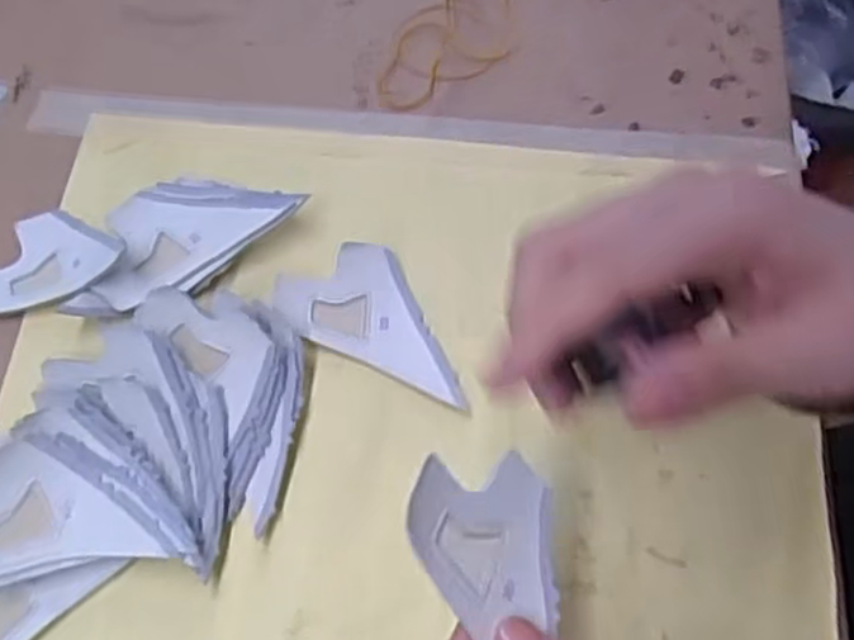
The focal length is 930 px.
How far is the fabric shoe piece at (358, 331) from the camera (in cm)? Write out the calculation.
Endpoints: (369, 244), (453, 409)
Physical size ≈ 7.5 cm
Size in the image = √((453 − 369)² + (409 − 244)²) = 185 px
Depth = focal length × physical size ÷ size in the image = 930 × 7.5 ÷ 185 = 37.7 cm
